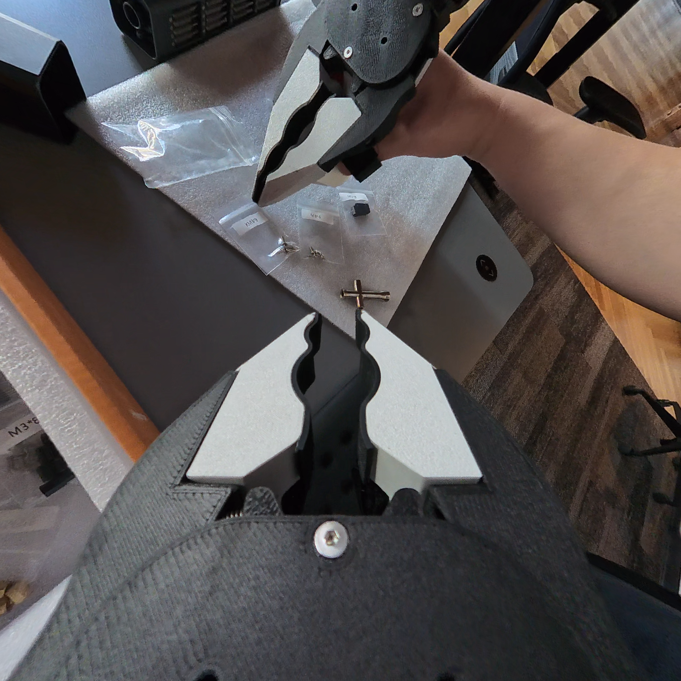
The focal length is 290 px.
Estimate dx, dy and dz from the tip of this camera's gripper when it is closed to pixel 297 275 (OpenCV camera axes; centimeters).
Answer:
(-3.6, -4.0, 8.7)

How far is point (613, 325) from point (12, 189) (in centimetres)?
266.0

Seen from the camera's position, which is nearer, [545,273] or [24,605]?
[24,605]

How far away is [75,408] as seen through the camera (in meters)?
0.111

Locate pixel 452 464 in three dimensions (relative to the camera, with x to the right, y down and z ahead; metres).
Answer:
(0.026, 0.029, 0.066)

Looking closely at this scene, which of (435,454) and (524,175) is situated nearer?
(435,454)

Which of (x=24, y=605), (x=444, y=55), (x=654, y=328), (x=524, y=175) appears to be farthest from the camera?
(x=654, y=328)

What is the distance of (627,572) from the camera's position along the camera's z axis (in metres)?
0.323

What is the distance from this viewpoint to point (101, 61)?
0.218 metres

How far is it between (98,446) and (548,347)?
189.5 cm

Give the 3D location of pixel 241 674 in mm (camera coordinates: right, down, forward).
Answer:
(-13, 44, 37)

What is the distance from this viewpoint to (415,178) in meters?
0.329

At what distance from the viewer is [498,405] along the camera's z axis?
1301mm

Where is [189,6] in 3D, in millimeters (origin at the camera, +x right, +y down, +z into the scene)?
(-120, -265, 227)

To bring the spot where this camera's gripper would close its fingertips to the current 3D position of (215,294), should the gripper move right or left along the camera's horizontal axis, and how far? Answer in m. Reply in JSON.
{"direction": "left", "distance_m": 0.092}

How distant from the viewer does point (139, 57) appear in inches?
9.10

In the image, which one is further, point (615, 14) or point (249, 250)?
point (615, 14)

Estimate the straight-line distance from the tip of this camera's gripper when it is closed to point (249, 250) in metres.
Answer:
0.119

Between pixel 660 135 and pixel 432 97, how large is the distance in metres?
5.468

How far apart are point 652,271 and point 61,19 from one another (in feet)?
1.506

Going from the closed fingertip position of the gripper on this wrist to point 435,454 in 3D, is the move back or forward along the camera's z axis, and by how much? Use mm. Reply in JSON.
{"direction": "back", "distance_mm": 84}

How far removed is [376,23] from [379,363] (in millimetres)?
204

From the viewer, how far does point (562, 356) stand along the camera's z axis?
5.202 feet

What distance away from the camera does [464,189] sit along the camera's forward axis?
1.204 feet

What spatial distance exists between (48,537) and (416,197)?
39.1cm

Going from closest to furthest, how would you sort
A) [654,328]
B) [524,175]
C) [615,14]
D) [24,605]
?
1. [24,605]
2. [524,175]
3. [615,14]
4. [654,328]

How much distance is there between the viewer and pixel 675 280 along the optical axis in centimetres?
18.3
